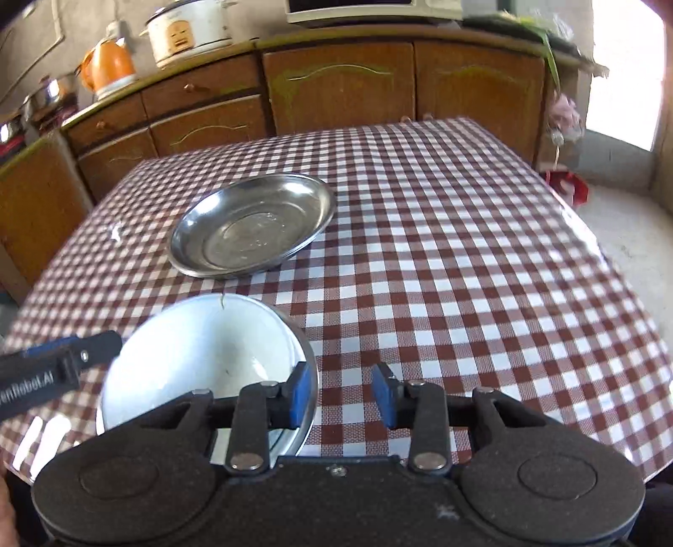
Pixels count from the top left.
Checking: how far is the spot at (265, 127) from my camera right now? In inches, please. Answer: 29
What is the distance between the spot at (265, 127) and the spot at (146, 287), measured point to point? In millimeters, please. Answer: 604
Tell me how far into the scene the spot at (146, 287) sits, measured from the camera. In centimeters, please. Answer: 34
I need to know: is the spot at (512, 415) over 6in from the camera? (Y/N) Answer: N
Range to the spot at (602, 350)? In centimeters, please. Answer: 21
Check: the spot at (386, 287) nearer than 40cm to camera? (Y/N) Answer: Y
